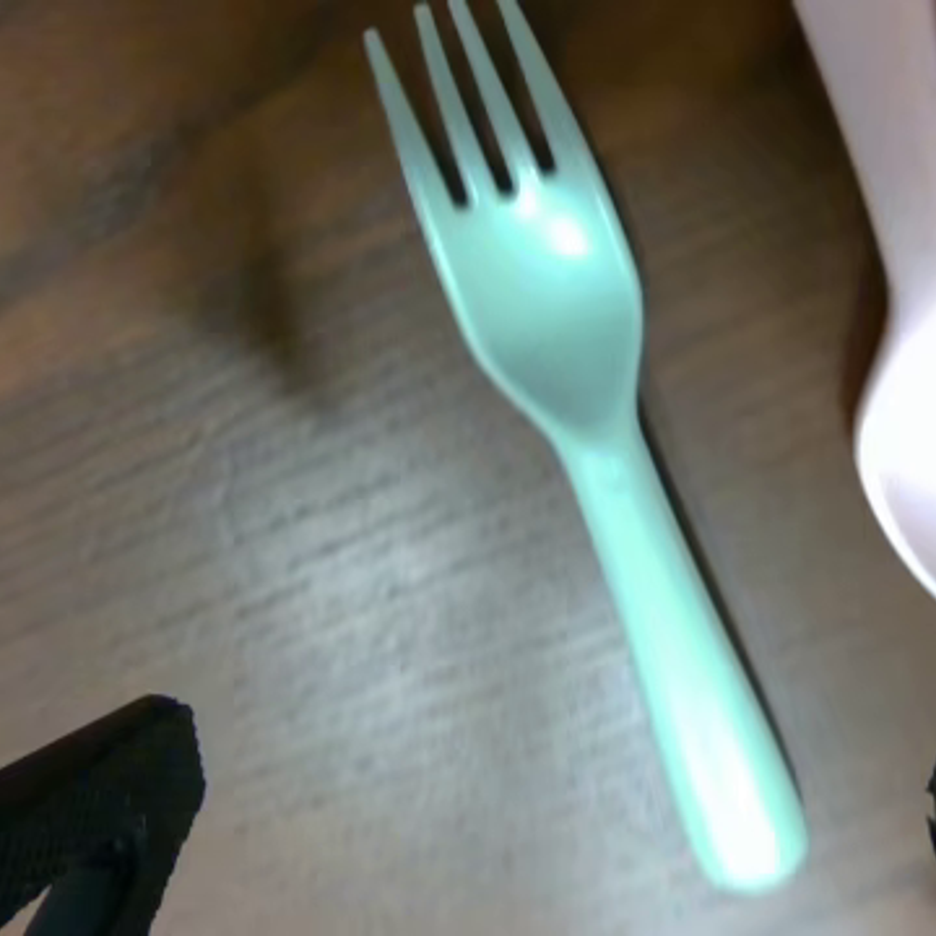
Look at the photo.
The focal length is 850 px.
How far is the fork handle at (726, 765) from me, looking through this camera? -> Around 15 cm.
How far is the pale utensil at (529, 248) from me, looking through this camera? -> Around 12 cm.
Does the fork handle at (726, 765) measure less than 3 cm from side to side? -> Yep
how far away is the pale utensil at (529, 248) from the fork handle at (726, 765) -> Close to 10 cm.
